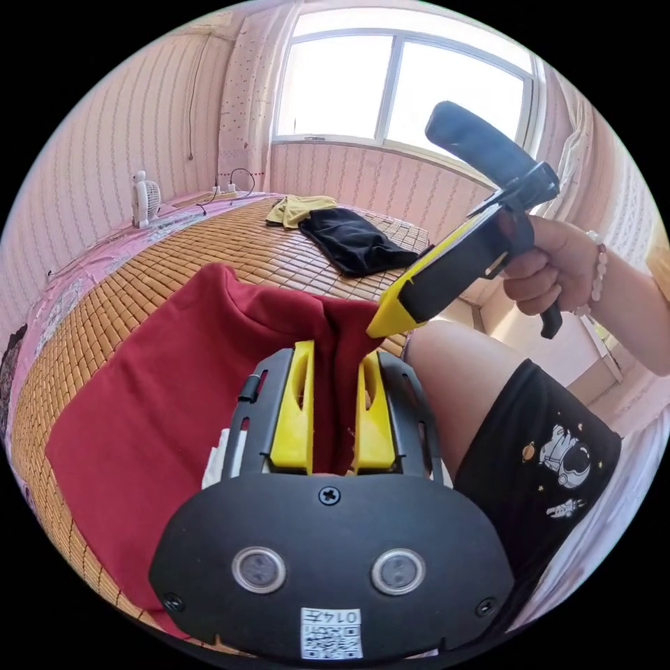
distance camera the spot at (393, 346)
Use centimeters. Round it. 29 centimeters
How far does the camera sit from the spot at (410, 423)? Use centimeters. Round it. 7 centimeters
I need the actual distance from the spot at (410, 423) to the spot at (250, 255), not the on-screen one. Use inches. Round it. 19 inches
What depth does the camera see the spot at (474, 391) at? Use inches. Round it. 8 inches
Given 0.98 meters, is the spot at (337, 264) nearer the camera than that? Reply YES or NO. YES
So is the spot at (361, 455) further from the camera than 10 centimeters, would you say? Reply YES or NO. NO
